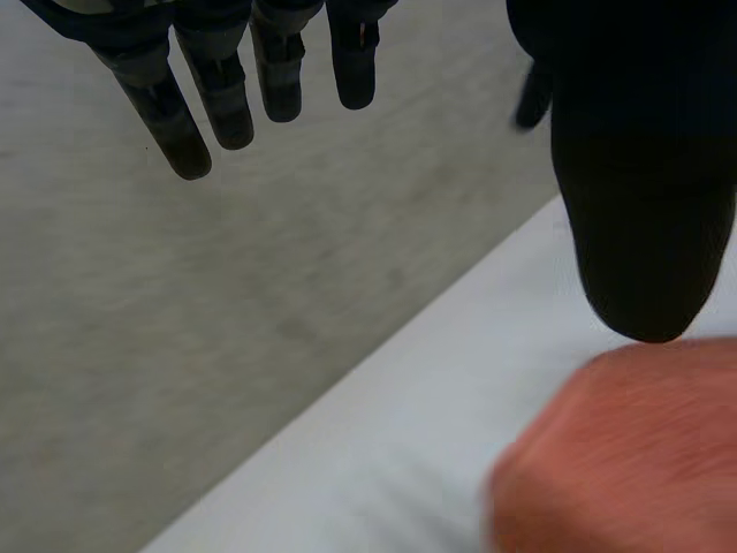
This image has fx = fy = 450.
**Please report the distance between the lens and the surface at column 30, row 362. I need it in inches. Digits only.**
20.9

**How far do you reckon the surface at column 437, row 490 is from the surface at column 466, row 301 (inches)? Digits only.**
14.2

**which is deeper the surface at column 437, row 490 or the surface at column 51, row 455**
surface at column 51, row 455

**how far away is the surface at column 466, row 301 from the camera in this shot
I need it in inches. Digits only.**
25.9

**Which object, the surface at column 314, row 130 or the surface at column 298, row 475, has more distance to the camera?**
surface at column 314, row 130

